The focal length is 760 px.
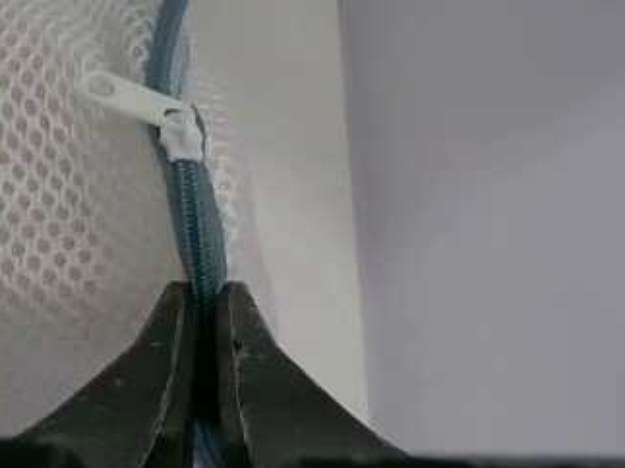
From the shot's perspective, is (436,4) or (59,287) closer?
(59,287)

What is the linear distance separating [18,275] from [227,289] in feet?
0.13

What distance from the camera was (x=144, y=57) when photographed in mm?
145

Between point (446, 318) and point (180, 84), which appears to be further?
point (446, 318)

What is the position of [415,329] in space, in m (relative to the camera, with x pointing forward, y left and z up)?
(0.640, -0.083, -0.078)

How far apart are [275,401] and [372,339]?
563 mm

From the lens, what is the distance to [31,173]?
13.9 cm

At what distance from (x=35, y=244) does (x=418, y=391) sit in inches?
20.22

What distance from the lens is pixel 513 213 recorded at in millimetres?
638

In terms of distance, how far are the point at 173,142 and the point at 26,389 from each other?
0.198ft

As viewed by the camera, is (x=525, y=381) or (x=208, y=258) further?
(x=525, y=381)

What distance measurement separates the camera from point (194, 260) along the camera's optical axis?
0.14 metres

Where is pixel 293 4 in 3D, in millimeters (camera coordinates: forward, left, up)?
(646, 17, 197)

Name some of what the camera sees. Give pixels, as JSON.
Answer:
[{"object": "zipper band", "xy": [190, 221]}]

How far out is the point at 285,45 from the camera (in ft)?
1.99

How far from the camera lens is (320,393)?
97 millimetres

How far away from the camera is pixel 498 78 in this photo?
2.251 ft

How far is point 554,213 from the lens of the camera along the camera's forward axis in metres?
0.62
